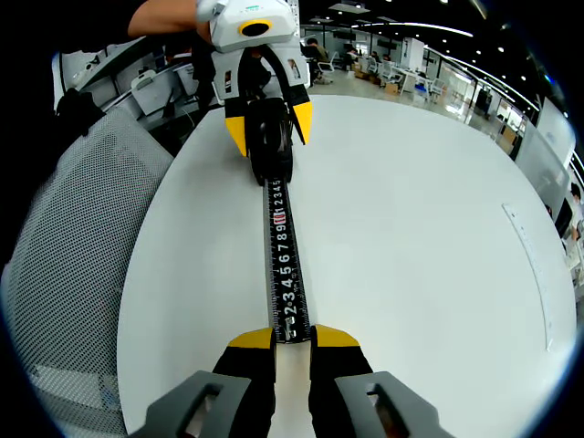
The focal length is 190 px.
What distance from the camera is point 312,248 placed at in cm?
16.0

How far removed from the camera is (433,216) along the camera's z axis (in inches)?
6.75

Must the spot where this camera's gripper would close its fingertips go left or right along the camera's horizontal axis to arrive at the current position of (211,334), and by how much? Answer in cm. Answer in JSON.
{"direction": "left", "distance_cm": 6.7}

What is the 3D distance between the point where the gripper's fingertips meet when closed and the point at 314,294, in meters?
0.02

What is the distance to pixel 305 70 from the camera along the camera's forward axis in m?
0.15

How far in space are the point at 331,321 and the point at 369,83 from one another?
185.61 inches

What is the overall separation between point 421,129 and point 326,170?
0.947 ft

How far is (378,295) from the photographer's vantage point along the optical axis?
0.440 ft

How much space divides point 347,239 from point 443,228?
0.11 metres

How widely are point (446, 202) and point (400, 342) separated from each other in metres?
0.18

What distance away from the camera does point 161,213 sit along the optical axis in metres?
0.19

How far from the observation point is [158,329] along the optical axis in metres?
0.12

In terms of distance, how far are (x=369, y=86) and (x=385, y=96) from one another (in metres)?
0.66

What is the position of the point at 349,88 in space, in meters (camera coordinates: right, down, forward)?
(1.005, -2.609, 2.693)

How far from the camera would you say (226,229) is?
0.575 ft

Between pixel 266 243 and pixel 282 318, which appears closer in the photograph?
pixel 282 318

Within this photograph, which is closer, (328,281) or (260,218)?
(328,281)

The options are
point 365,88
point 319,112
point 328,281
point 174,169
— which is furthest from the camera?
point 365,88

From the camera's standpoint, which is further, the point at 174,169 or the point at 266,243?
the point at 174,169

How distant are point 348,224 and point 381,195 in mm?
57

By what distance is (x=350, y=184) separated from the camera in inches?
7.87

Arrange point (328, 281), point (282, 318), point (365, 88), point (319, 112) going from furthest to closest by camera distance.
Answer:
point (365, 88) → point (319, 112) → point (328, 281) → point (282, 318)

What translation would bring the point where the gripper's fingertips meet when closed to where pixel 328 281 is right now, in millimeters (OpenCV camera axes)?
(22, -24, 18)

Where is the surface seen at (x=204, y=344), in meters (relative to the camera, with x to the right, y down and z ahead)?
(-0.068, 0.085, 0.118)

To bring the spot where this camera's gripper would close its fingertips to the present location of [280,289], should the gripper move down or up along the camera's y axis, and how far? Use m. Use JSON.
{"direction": "up", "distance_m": 0.021}

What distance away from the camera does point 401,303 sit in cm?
12.8

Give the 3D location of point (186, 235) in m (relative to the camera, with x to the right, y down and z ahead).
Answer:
(-0.109, 0.003, 0.174)
